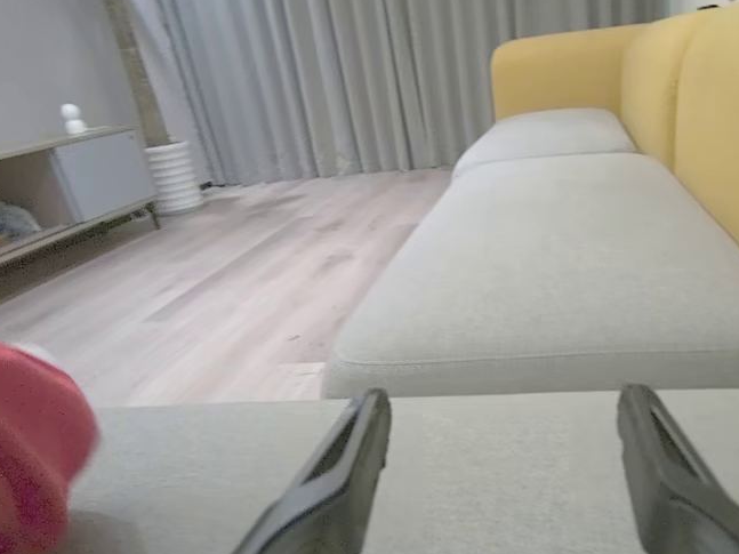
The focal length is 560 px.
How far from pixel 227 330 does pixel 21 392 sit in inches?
55.17

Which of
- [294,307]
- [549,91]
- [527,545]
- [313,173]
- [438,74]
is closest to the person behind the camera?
[527,545]

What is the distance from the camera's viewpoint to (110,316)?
2.034 m

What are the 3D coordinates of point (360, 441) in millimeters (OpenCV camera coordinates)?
(-2, 27, 93)

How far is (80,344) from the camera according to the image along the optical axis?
6.081 ft

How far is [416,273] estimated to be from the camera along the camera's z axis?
0.796m

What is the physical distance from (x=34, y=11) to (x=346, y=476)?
11.781 ft

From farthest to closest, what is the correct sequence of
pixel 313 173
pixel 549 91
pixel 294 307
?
pixel 313 173, pixel 549 91, pixel 294 307

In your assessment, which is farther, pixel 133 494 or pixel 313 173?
pixel 313 173

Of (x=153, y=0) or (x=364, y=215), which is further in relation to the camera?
(x=153, y=0)

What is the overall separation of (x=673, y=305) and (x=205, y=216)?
10.034ft

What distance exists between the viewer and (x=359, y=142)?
3901mm

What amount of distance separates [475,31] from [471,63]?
0.171m

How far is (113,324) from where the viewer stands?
196.0 centimetres

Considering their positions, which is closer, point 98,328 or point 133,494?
point 133,494

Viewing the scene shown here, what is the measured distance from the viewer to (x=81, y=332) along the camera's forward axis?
1.931 meters

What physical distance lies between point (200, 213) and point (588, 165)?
264.5 centimetres

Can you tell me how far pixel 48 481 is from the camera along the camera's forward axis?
33.2 cm

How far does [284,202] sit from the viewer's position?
11.218 feet

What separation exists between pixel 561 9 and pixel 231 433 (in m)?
3.479

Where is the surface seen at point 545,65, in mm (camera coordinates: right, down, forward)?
(830, -1000, 2709)

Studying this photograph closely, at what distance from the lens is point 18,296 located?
2460 mm

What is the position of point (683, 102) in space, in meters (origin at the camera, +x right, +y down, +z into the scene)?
(0.739, -0.424, 1.282)
